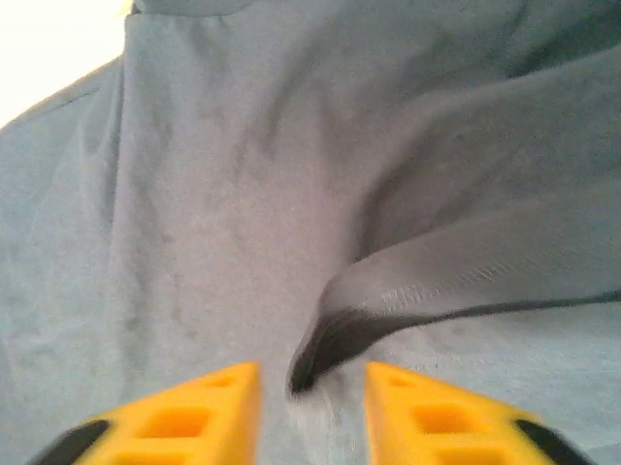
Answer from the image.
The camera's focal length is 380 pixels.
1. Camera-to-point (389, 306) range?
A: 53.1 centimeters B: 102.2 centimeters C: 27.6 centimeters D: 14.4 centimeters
D
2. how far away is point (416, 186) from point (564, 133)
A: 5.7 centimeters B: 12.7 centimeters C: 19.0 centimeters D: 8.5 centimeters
A
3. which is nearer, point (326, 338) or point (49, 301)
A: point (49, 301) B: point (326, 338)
B
